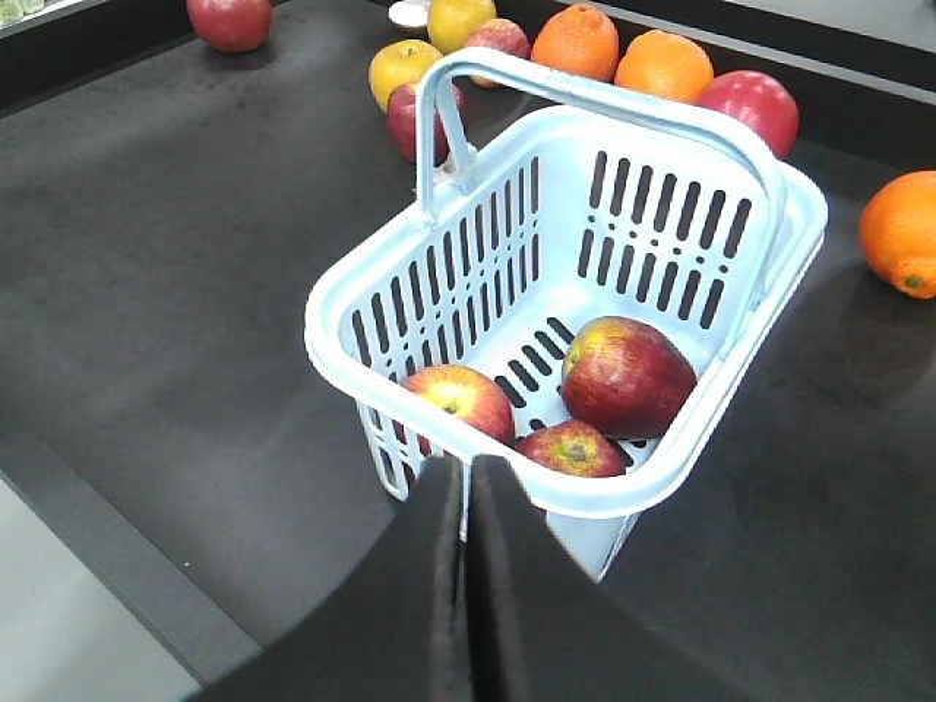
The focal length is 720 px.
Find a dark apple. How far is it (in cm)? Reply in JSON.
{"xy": [571, 446], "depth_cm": 38.4}
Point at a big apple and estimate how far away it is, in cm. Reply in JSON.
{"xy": [462, 391], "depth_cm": 41.6}
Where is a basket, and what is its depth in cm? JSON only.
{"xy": [619, 201], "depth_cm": 52.4}
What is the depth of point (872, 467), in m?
0.47
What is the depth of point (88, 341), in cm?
54.3
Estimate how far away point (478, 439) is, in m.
0.30
